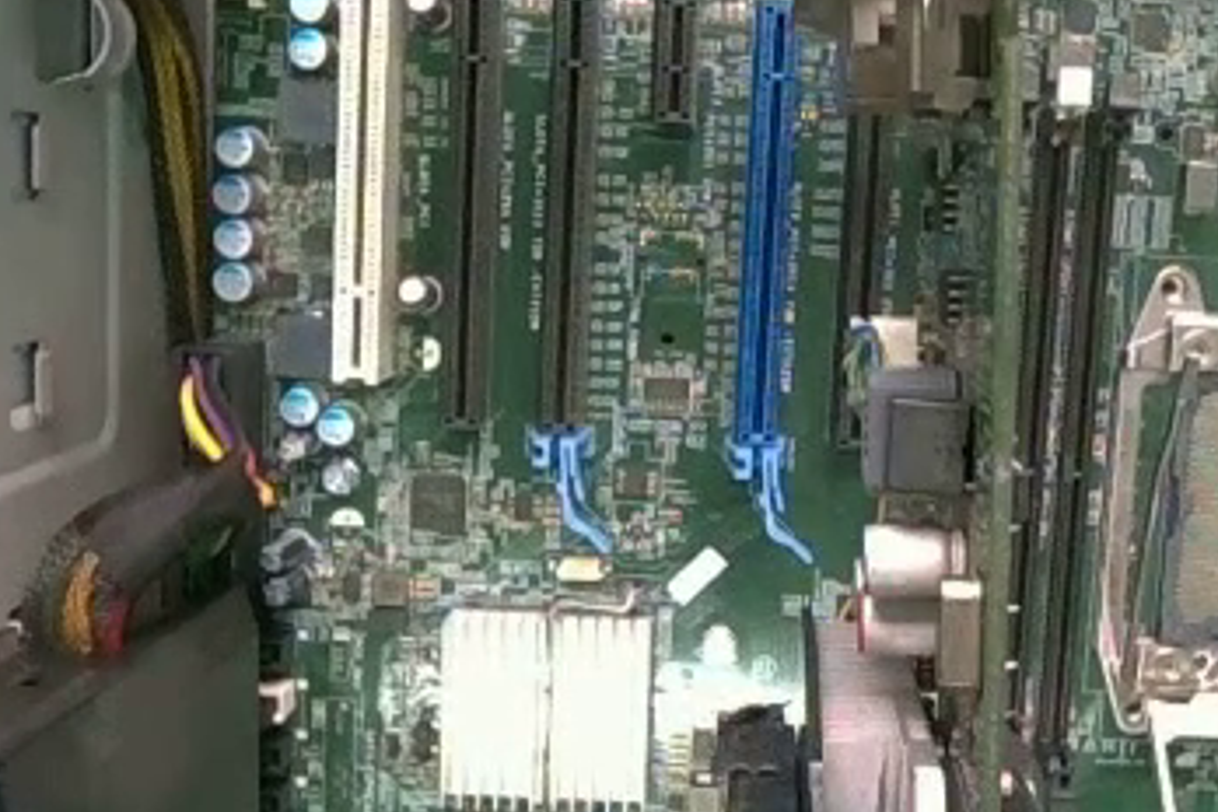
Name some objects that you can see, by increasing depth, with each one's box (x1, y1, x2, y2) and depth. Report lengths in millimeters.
- black cable bundle: [18, 360, 276, 658]; 225 mm
- blue PCIe slot: [728, 0, 816, 564]; 284 mm
- black RAM slot: [830, 112, 889, 448]; 286 mm
- black RAM slot: [1012, 112, 1071, 735]; 288 mm

